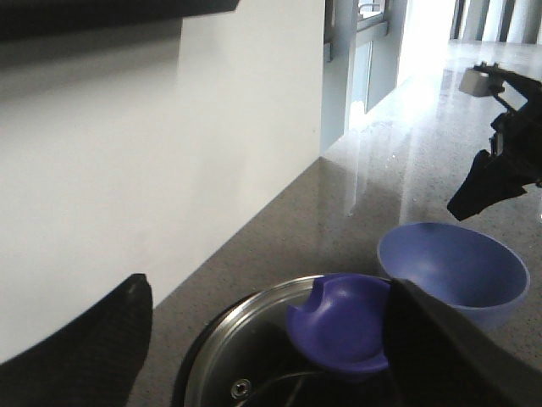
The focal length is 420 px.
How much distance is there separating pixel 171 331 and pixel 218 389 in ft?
0.741

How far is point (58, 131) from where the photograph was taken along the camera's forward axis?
0.326 meters

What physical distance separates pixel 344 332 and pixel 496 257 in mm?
334

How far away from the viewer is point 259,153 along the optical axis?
2.027 ft

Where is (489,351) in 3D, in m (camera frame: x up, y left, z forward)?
(-0.029, -0.039, 0.075)

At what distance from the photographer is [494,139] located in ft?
1.346

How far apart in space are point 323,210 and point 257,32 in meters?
0.281

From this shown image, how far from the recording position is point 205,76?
0.469 metres

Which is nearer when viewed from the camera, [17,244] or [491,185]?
[17,244]

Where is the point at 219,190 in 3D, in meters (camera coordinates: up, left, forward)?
(-0.005, 0.068, 0.544)

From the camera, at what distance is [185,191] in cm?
48.0

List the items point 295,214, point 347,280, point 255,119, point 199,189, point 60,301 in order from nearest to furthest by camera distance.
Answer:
1. point 347,280
2. point 60,301
3. point 199,189
4. point 255,119
5. point 295,214

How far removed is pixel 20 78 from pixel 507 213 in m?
0.651

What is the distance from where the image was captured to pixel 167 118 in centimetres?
42.9

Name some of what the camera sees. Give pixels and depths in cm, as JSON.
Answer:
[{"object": "pot", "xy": [453, 272], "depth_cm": 49.8}, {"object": "blue knob", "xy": [344, 323], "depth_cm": 21.4}, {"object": "white wall", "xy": [127, 170], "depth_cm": 39.7}]

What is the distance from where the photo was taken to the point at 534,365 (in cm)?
39.9

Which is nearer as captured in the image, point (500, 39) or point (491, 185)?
point (491, 185)

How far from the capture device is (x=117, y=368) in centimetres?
8.7
